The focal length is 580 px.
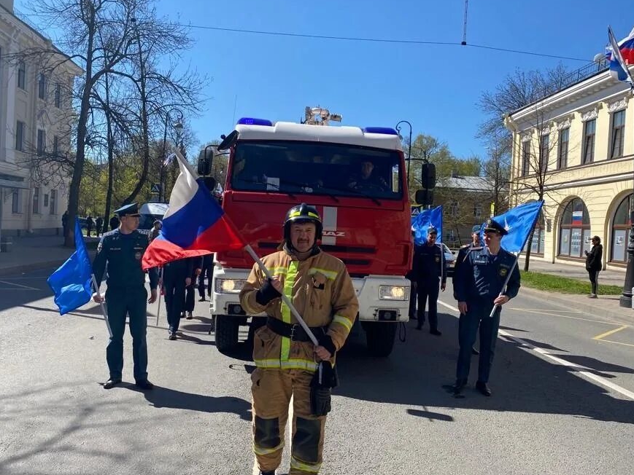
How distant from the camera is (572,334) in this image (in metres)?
10.6

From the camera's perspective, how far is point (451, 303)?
576 inches

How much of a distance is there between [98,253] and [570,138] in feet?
101

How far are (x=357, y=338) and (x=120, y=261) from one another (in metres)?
4.25

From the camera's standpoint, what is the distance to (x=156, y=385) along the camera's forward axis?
602cm

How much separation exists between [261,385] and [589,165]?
97.1ft

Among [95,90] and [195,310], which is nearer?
[195,310]

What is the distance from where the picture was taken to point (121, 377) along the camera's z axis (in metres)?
6.07

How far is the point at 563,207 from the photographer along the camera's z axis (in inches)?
1249

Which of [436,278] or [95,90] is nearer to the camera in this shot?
[436,278]

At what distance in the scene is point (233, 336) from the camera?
6.93 m

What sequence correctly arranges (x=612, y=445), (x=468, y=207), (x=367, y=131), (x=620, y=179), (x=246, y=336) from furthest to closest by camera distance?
1. (x=468, y=207)
2. (x=620, y=179)
3. (x=246, y=336)
4. (x=367, y=131)
5. (x=612, y=445)

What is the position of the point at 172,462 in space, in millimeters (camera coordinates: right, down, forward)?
(-1012, 1578, 4083)

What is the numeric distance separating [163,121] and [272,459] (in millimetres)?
23943

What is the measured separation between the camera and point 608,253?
2769 cm

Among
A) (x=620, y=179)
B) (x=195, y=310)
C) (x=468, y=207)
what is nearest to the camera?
(x=195, y=310)

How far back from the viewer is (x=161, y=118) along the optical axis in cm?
2571

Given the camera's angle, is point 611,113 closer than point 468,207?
Yes

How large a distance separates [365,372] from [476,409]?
1.56 metres

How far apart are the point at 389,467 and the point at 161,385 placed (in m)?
2.85

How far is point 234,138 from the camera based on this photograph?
688 cm

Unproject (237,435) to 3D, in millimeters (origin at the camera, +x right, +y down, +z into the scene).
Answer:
(-636, 1585, 4652)

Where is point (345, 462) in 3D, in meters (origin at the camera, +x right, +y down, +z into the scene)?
(0.21, 1.63, 4.20)
